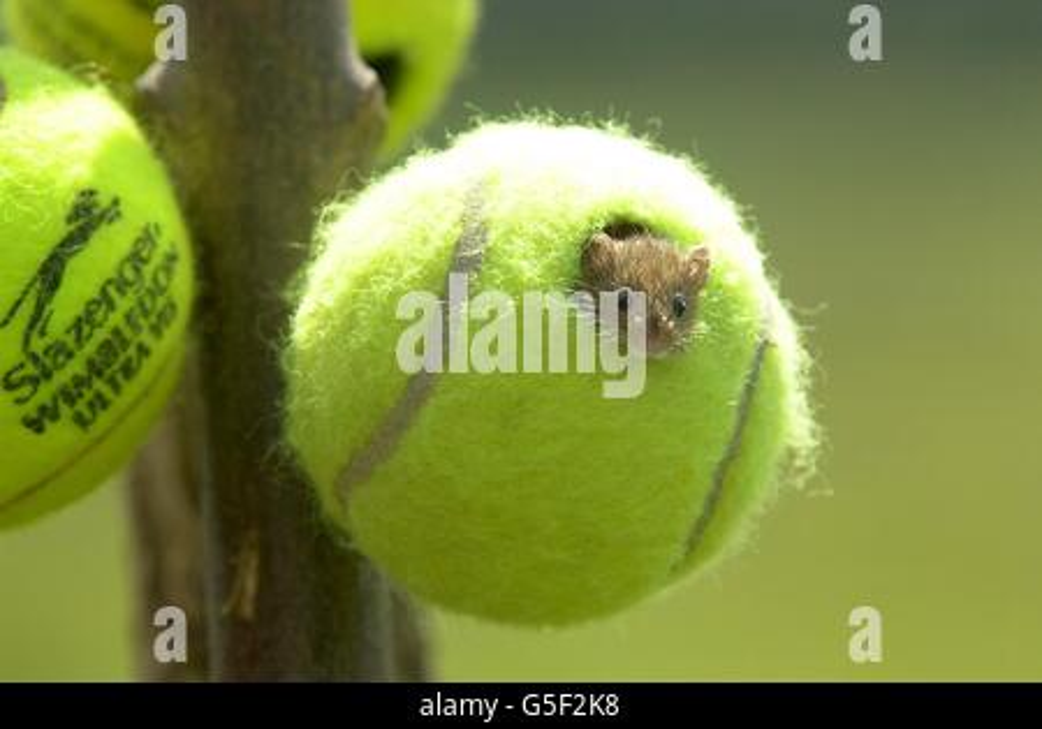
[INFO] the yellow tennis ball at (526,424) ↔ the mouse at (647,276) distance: 2.4 cm.
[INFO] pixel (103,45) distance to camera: 45.6 cm.
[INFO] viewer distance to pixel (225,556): 43.8 cm.
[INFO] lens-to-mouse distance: 38.4 cm.
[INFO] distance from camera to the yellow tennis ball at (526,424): 38.5 cm.
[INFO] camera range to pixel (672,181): 39.7 cm.
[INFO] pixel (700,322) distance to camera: 39.1 cm.
